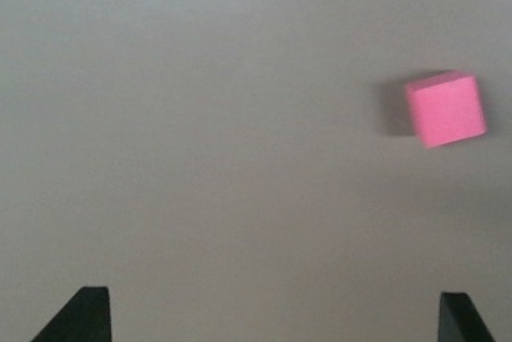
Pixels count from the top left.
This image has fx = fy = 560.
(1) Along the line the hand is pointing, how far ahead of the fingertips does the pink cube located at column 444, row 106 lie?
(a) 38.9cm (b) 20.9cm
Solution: (a)
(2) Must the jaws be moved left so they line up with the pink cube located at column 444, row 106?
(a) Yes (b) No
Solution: (b)
